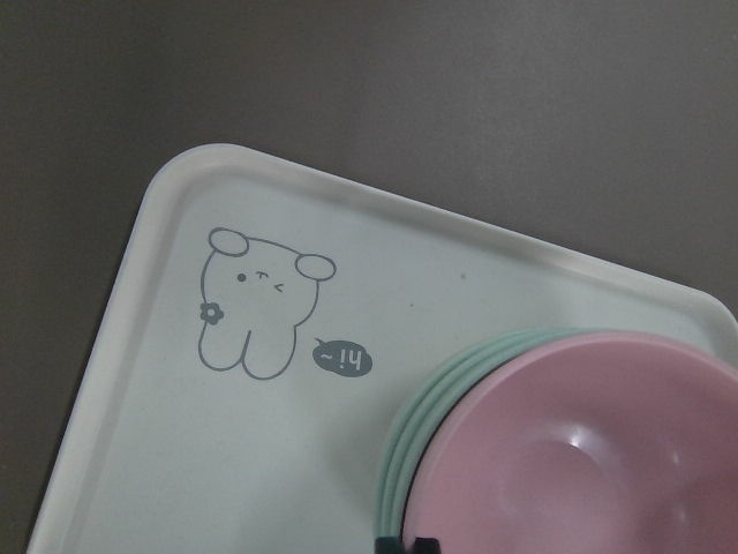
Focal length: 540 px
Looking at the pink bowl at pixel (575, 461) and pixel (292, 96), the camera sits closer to the pink bowl at pixel (575, 461).
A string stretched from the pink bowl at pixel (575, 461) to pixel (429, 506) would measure 68 millimeters.
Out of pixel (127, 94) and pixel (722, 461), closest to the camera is pixel (722, 461).
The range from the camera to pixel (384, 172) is 263 millimeters.
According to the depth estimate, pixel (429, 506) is 191 millimeters from the camera.
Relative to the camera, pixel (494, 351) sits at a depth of 234 millimeters.
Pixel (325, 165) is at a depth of 257 millimeters.
